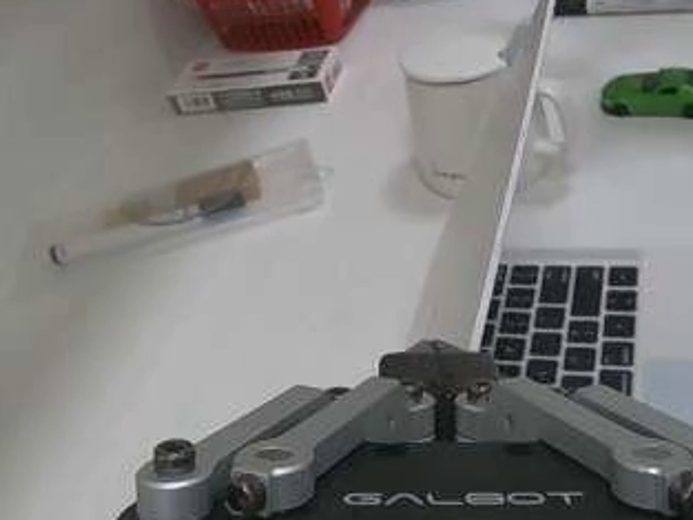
For this image, is the toy car at (663, 91) less than 30 centimetres away from the camera? (yes/no)
Answer: No
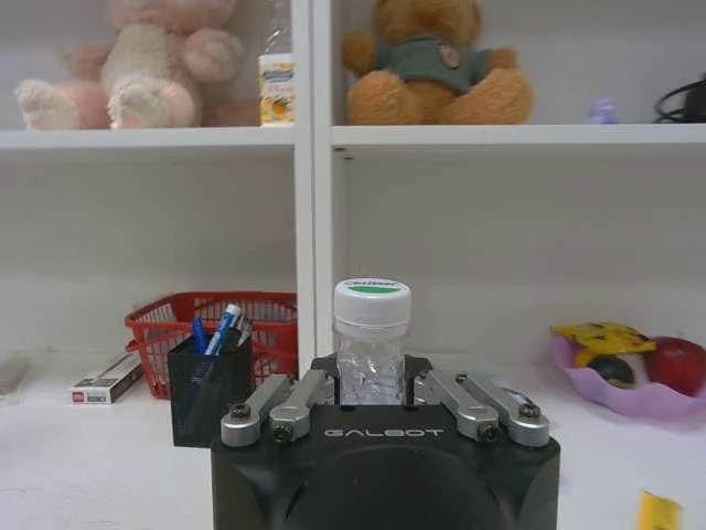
For this image, is point (523, 375) less than 30 centimetres away from the camera? (yes/no)
Answer: No
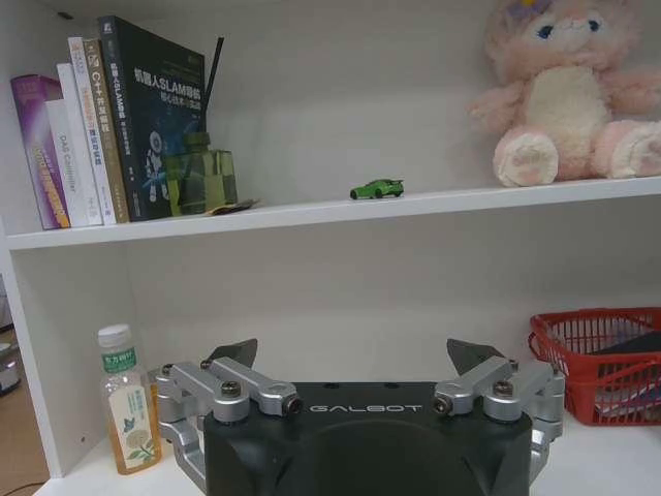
For this image, is point (405, 158) less than 100 centimetres away from the camera? (yes/no)
Answer: Yes
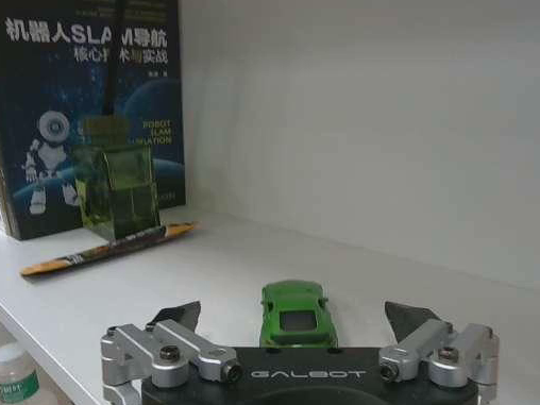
For this image, is point (168, 232) less than 60 centimetres away from the camera? (yes/no)
Answer: Yes
